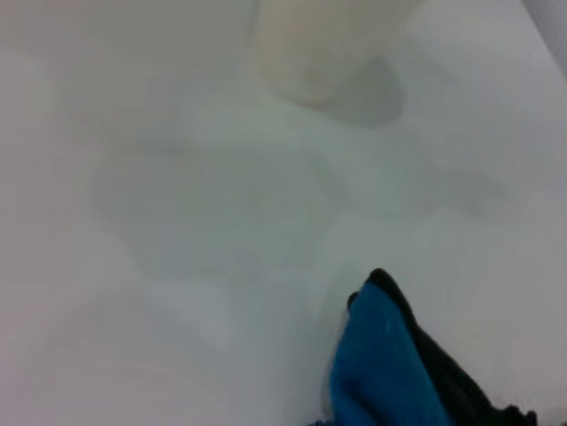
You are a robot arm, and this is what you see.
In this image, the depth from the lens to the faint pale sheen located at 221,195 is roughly 22 cm.
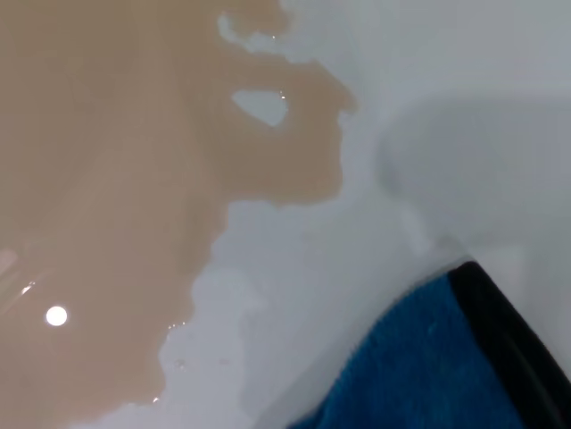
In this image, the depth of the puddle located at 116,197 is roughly 17 cm.
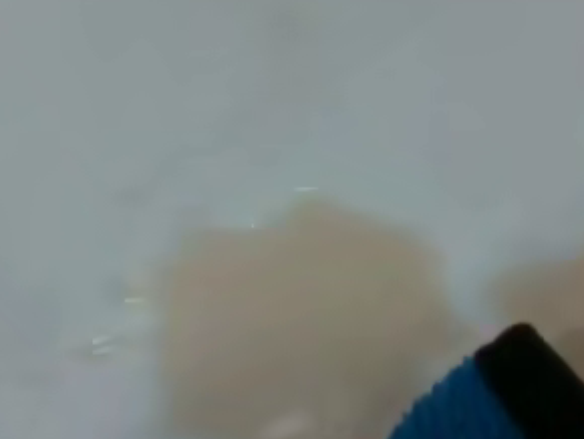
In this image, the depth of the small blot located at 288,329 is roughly 21 cm.
